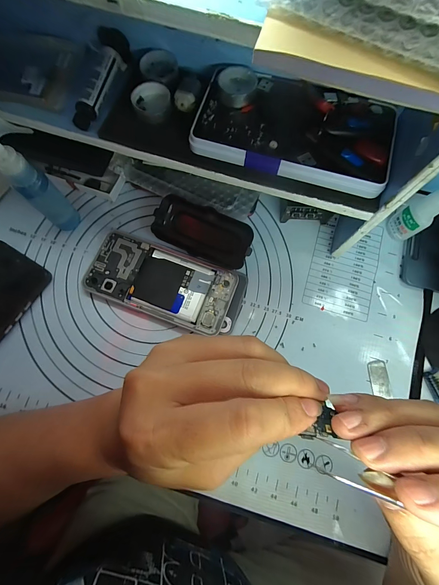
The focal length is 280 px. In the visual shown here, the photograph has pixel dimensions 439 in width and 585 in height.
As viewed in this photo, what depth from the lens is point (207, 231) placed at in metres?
0.312

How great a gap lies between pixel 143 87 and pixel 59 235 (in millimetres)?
183

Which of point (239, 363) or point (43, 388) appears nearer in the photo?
point (239, 363)

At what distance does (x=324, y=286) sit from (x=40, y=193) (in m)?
0.308

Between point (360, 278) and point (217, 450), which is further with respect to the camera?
point (360, 278)

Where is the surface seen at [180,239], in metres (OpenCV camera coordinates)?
(-0.045, -0.061, 0.317)

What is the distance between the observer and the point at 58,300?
12.05 inches

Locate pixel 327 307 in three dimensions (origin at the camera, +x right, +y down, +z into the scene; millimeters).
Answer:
(122, 17, 311)

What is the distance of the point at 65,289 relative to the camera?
0.310m

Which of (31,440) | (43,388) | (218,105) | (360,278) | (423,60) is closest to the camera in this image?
(423,60)

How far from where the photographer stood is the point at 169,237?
0.317 meters

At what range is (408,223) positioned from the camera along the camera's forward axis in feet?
0.976

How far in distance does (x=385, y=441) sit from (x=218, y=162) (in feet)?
0.745

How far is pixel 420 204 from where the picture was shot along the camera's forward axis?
278mm

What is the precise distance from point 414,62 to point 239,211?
0.214 meters

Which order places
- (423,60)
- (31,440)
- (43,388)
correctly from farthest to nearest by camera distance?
(43,388) > (31,440) > (423,60)

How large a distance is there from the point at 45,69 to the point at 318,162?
0.274 meters

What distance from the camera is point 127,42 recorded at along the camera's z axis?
259 mm

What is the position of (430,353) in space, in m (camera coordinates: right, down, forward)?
(0.228, 0.065, 0.298)

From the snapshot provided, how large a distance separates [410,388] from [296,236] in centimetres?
20.4

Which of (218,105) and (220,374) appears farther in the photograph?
(218,105)

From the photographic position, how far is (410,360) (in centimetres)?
29.8

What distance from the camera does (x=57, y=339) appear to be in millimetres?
295
